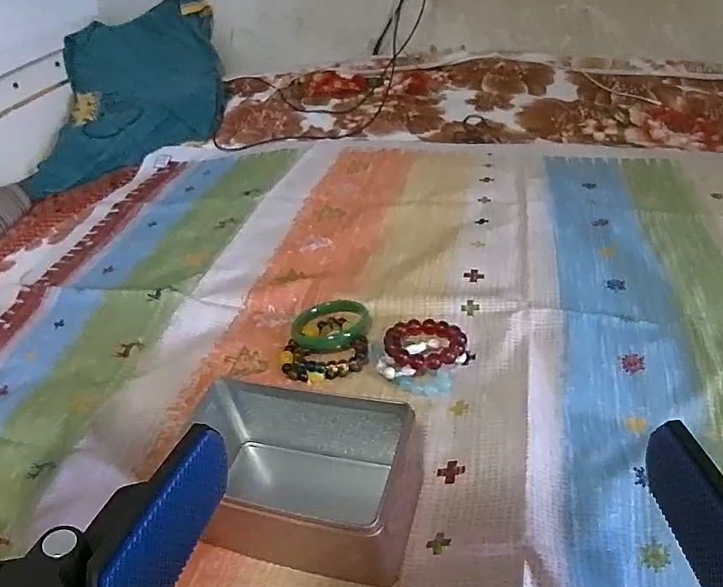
At what distance from the camera does pixel <431, 190> appear?
685mm

How much distance lies between pixel <257, 481> and pixel <93, 432>, point to point?
163mm

I'd like to know which is nearer the camera: pixel <143, 371> or pixel <684, 384>.
pixel <684, 384>

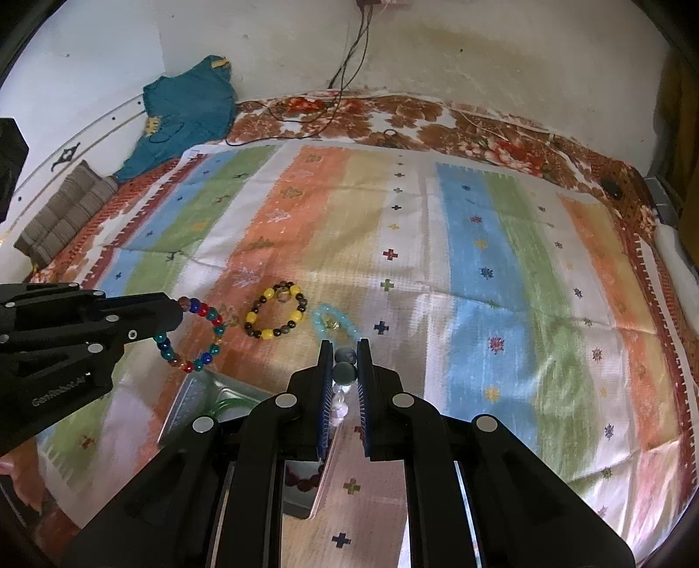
At what distance from the camera does pixel <210, 202> appear?
461mm

How much distance lies between pixel <301, 67> and pixel <210, 202>, point to point?
660mm

I'd like to know which is nearer the camera: pixel <284, 336> or pixel <344, 137>.
pixel <284, 336>

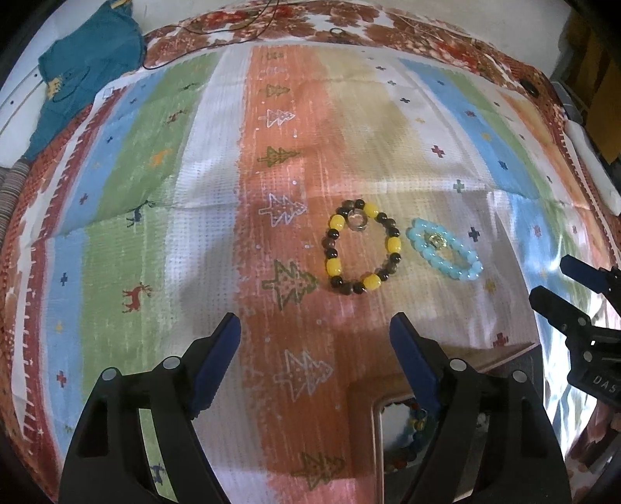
At what distance from the camera does pixel <402, 409> appear?
146mm

How much distance lies between pixel <252, 112> and pixel <402, 409>, point to point?
342mm

I'd like to know which is nearer the camera: pixel <232, 219> or pixel <252, 112>.
pixel <232, 219>

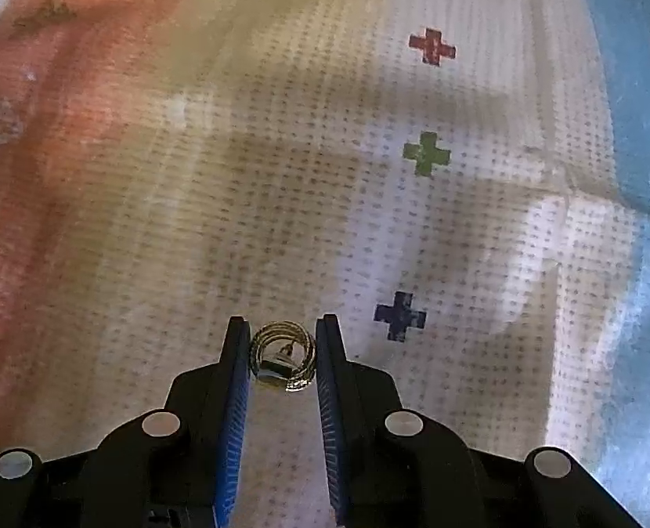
At what distance from the camera does pixel <118, 97> appear?
174mm

How much distance lies between pixel <529, 302> and pixel <118, 97>, point to point?
173mm

